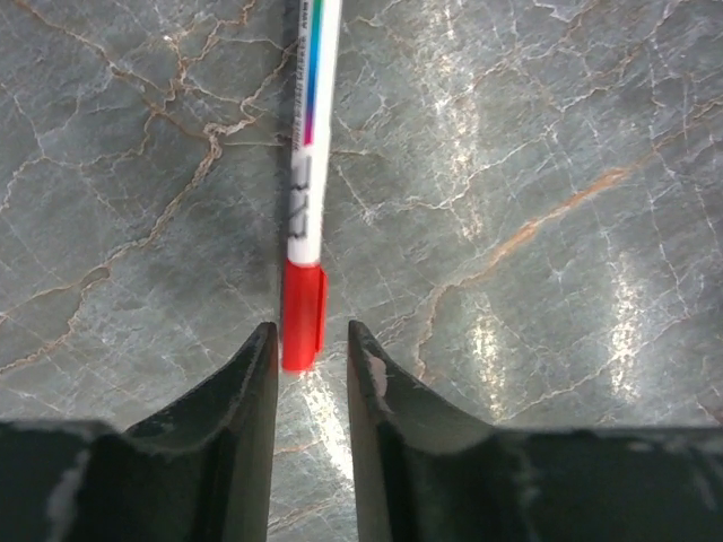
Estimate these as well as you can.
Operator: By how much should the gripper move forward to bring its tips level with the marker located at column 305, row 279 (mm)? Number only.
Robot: 16
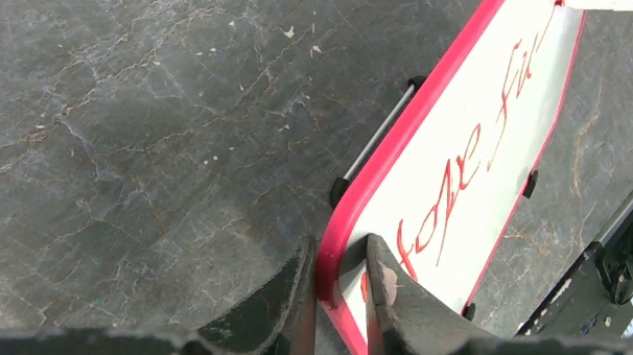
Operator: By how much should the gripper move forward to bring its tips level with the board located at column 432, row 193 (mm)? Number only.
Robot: 36
